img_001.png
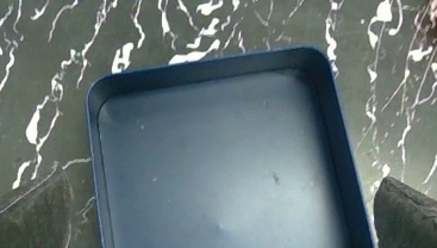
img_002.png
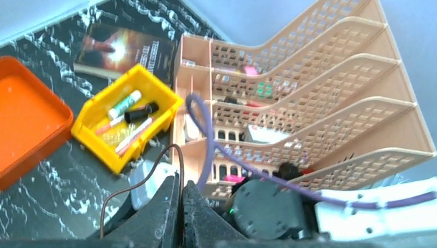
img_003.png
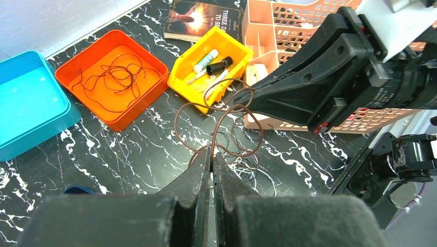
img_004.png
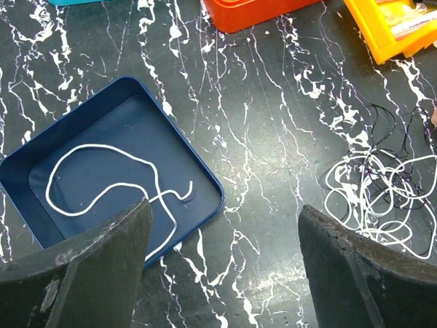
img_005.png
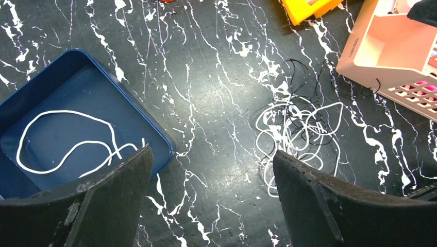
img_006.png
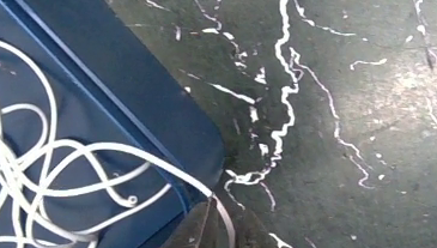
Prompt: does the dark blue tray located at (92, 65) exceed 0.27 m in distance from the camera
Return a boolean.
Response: false

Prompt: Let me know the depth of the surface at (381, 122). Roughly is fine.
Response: 0.20 m

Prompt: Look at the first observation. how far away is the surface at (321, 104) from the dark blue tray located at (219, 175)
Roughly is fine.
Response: 0.10 m

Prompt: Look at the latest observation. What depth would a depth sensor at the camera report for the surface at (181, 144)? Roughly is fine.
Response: 0.17 m

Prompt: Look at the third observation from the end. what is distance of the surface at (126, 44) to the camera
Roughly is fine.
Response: 0.42 m

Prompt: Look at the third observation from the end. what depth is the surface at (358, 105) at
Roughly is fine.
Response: 0.40 m

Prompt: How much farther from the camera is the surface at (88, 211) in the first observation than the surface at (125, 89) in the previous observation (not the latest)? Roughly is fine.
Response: 0.11 m

